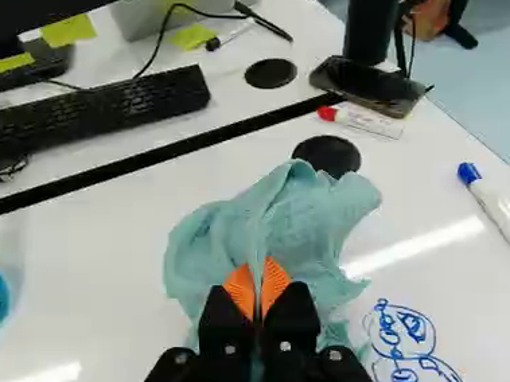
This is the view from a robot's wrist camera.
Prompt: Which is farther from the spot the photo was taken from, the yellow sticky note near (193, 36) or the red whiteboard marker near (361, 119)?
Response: the yellow sticky note

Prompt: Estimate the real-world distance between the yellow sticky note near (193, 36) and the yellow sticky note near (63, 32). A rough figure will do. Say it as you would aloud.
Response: twenty-four centimetres

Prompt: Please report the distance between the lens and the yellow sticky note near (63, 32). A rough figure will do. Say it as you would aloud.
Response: forty-nine centimetres

